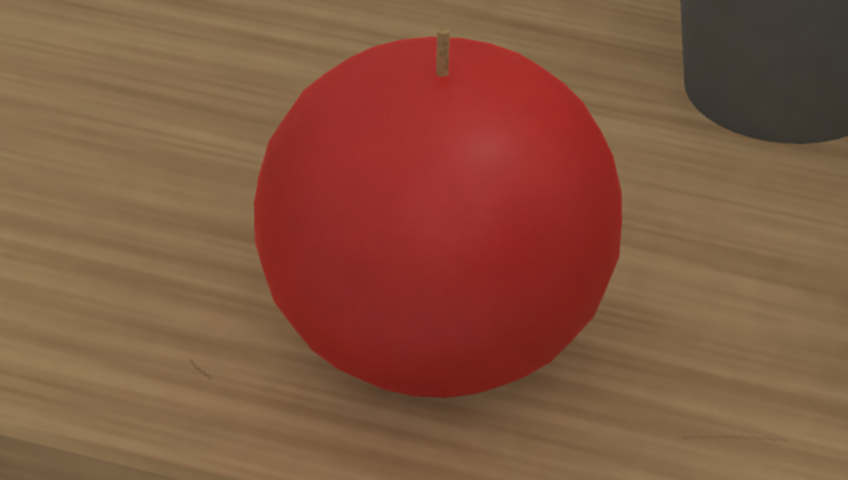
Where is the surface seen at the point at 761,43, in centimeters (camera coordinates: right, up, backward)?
(7.9, 4.6, -66.6)

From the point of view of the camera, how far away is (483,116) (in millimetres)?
566

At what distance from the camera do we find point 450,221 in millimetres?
557

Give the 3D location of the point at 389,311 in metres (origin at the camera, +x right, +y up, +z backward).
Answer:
(-0.007, -0.014, -0.564)

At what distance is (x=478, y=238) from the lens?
558 millimetres

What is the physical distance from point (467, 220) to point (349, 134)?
0.031 meters

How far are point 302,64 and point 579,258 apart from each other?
0.519 ft

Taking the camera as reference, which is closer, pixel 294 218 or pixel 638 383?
pixel 294 218

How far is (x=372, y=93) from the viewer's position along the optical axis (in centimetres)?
57.2

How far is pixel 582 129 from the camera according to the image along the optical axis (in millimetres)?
579

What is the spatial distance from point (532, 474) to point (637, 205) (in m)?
0.100

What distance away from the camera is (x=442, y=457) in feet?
1.928

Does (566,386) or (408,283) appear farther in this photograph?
(566,386)

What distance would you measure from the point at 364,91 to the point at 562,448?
86 mm

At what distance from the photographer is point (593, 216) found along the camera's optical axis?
573 millimetres

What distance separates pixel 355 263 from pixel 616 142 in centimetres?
13.8

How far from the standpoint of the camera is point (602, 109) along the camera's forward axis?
27.36 inches

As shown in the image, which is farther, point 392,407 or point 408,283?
point 392,407

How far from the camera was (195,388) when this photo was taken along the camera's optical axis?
0.604 metres

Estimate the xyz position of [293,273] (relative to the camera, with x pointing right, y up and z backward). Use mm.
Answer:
(-26, -7, -574)

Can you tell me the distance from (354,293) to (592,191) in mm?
53
